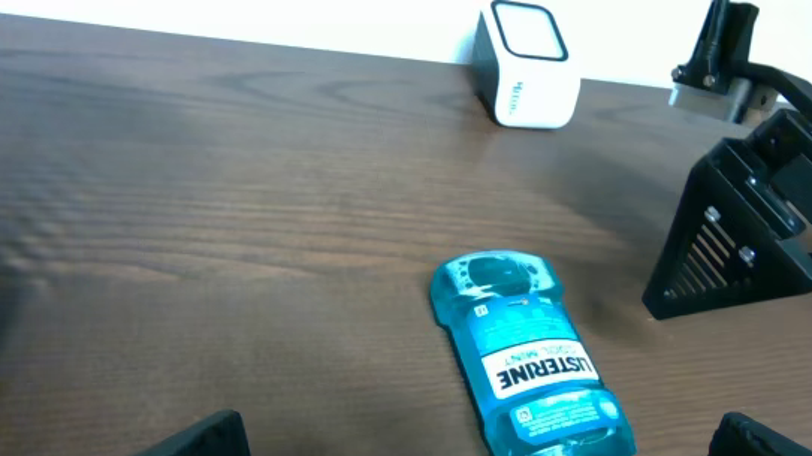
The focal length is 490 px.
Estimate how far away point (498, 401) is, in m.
0.23
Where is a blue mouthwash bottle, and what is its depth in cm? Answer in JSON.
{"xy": [557, 431], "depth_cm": 21.1}
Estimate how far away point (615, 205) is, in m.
0.43
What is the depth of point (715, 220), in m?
0.21
